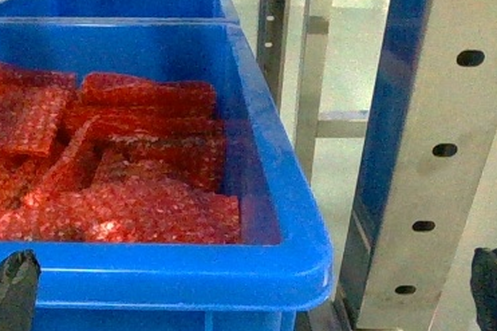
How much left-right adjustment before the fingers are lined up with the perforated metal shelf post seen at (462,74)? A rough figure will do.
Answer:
11 centimeters to the right
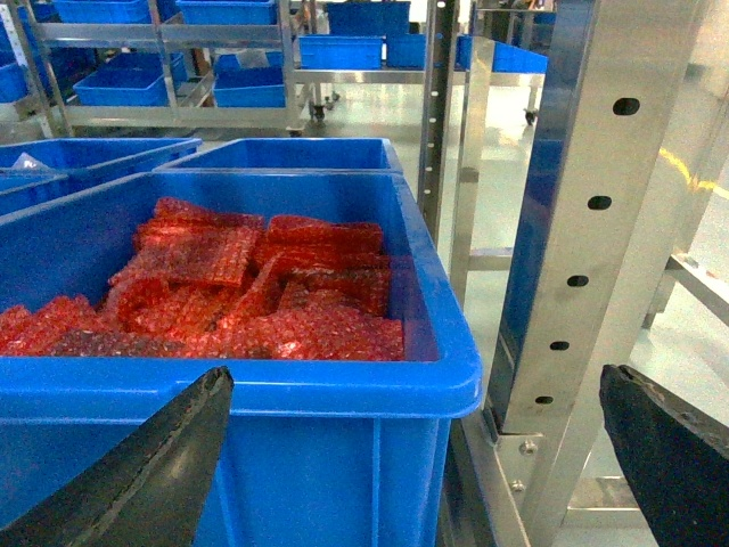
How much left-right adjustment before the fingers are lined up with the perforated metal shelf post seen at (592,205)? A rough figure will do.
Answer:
11 centimeters to the right
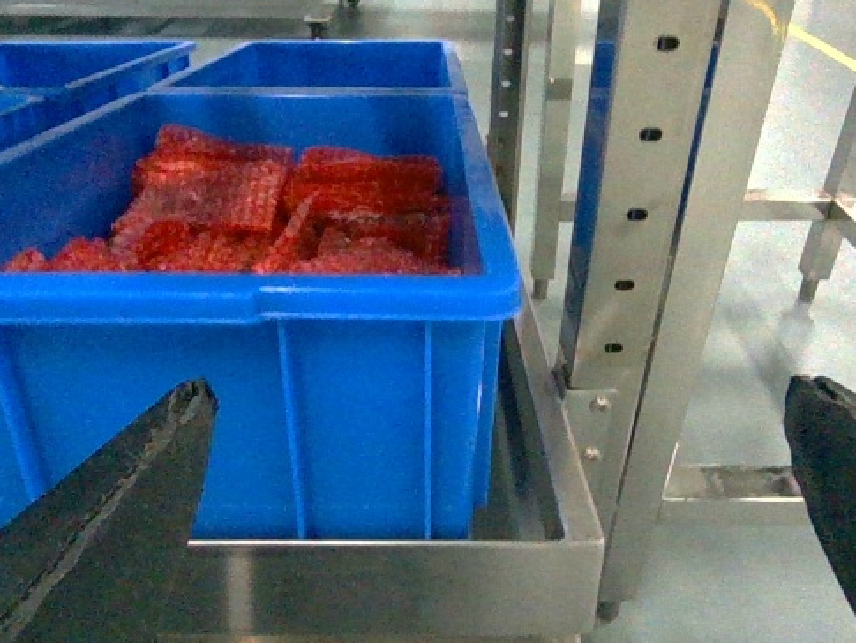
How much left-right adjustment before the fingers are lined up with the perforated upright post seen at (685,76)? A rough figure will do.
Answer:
12 centimeters to the right
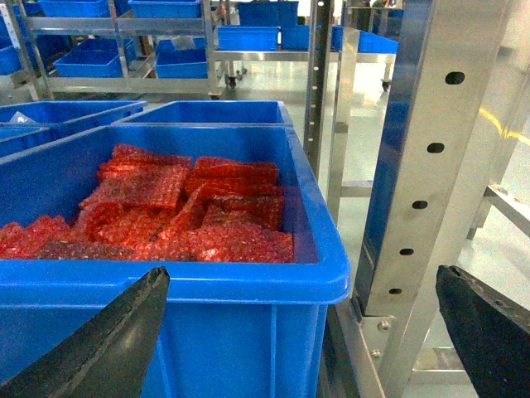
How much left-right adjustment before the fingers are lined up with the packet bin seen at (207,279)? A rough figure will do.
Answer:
4 centimeters to the left
